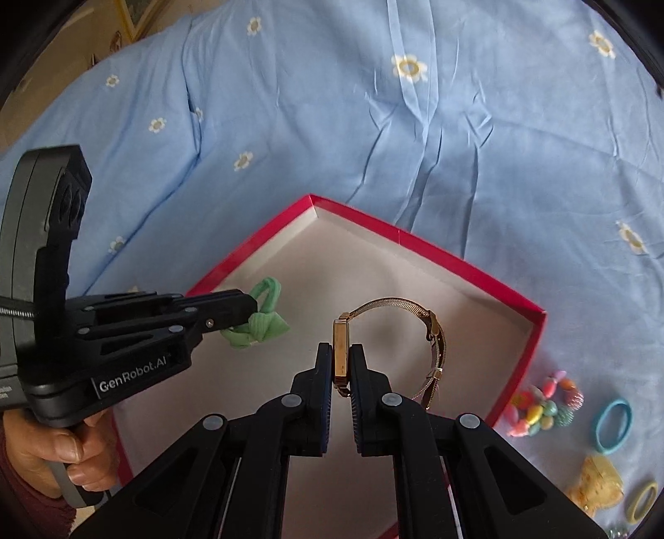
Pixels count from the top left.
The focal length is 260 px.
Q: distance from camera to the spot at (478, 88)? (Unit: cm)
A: 20.7 cm
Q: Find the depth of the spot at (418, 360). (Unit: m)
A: 0.141 m
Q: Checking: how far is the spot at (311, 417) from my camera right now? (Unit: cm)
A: 7.4 cm
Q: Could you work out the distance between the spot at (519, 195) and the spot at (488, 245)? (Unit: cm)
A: 8.0 cm
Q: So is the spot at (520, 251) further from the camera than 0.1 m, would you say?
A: Yes
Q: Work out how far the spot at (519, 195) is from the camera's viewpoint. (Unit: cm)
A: 19.0 cm
